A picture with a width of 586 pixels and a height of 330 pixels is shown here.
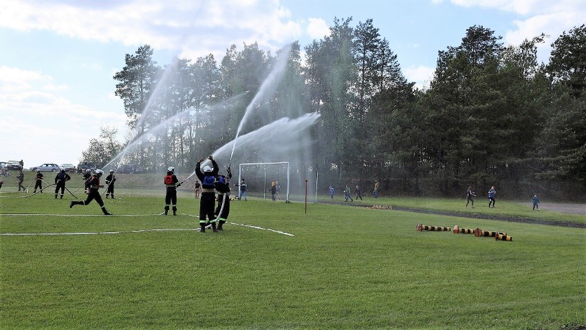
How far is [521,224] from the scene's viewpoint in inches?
1018

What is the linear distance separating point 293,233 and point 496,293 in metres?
8.93

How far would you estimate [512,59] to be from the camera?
78.3m

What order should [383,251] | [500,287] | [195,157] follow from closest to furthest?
[500,287] < [383,251] < [195,157]

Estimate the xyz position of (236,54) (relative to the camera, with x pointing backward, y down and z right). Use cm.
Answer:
(-6962, -1565, -802)

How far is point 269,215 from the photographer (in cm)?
2589

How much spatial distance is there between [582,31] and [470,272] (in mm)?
73501

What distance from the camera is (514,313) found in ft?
27.0

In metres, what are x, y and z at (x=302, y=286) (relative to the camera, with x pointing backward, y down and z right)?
(-9.41, 2.32, 0.19)

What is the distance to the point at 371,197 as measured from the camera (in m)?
62.5

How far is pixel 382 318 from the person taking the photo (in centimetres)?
765

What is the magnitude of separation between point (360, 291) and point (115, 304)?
4.28 meters

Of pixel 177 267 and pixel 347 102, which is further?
pixel 347 102

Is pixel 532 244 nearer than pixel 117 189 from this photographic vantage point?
Yes

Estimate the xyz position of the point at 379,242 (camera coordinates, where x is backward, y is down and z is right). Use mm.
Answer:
(-15883, 2483, 2782)

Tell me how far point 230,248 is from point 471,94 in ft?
200

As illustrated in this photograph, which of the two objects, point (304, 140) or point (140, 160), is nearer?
point (304, 140)

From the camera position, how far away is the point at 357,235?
17.6 m

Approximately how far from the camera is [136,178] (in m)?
74.0

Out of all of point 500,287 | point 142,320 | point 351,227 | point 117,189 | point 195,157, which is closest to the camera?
point 142,320

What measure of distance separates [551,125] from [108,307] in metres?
65.1

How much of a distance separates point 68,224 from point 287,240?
26.8 feet

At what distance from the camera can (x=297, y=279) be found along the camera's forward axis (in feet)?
32.8
